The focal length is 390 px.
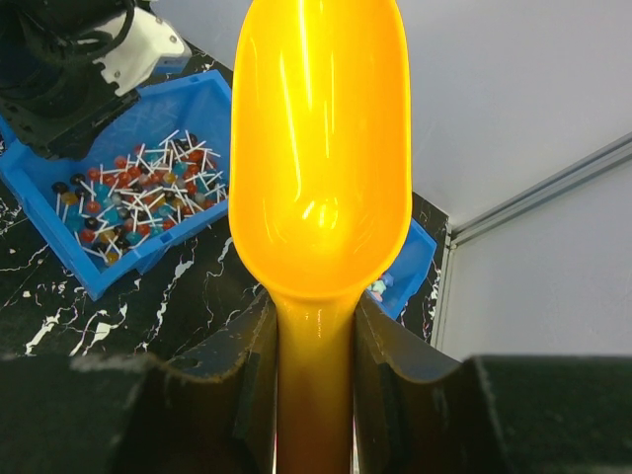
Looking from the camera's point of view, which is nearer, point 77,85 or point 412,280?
point 77,85

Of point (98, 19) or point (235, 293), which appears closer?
point (98, 19)

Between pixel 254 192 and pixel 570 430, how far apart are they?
10.2cm

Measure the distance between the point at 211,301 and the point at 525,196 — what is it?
52.9 cm

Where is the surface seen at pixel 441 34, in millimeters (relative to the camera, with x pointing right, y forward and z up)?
(157, 493, 267)

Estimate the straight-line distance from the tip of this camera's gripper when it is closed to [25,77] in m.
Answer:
0.27

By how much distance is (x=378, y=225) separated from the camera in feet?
0.38

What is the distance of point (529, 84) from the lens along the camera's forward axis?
0.51 meters

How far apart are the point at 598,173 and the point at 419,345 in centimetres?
60.7

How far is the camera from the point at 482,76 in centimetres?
52.2

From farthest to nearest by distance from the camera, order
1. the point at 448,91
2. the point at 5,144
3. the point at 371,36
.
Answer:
the point at 448,91, the point at 5,144, the point at 371,36

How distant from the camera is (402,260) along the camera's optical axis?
57.8 cm

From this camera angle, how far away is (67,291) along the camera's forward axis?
15.88 inches

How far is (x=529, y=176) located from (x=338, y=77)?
605mm

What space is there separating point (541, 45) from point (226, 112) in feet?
1.30

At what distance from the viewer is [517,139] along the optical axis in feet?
1.90

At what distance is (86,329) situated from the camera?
1.306 feet

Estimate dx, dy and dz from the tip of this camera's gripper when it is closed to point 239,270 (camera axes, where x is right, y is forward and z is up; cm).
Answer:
(-10.3, 35.6, -1.8)

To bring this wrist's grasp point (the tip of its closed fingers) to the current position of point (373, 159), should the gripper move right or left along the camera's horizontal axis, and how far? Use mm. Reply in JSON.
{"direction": "right", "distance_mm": 19}

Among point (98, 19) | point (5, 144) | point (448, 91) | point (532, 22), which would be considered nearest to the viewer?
point (98, 19)

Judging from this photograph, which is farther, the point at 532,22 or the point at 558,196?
the point at 558,196

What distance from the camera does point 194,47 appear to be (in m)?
0.62

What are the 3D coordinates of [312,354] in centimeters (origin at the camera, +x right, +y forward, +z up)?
(-0.2, 11.1, -3.2)

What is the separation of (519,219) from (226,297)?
0.50m

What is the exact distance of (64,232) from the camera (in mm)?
367

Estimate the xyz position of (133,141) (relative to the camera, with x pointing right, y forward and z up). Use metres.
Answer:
(-0.229, 0.473, 0.123)

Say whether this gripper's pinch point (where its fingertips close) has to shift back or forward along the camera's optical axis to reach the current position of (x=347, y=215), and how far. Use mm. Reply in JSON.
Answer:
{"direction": "back", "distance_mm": 28}
